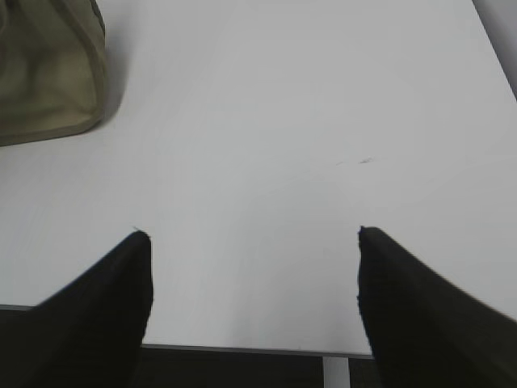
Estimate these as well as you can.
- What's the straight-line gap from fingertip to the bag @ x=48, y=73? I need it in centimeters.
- Roughly 40.2 centimeters.
